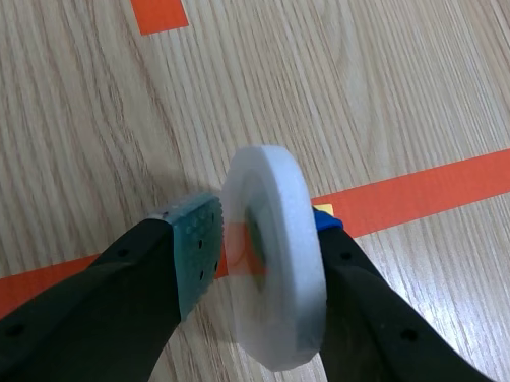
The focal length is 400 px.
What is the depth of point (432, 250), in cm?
17.4
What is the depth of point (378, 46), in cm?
18.7
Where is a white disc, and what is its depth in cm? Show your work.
Pixel: (275, 262)
Endpoints: (260, 147), (288, 368)
Size in the image = sqrt((288 - 260)**2 + (368 - 147)**2) = 223 px
Actual size ~ 4.9 cm
Distance from the camera = focal length * actual size / size in the image = 400 * 4.9 / 223 = 8.8 cm
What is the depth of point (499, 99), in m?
0.199
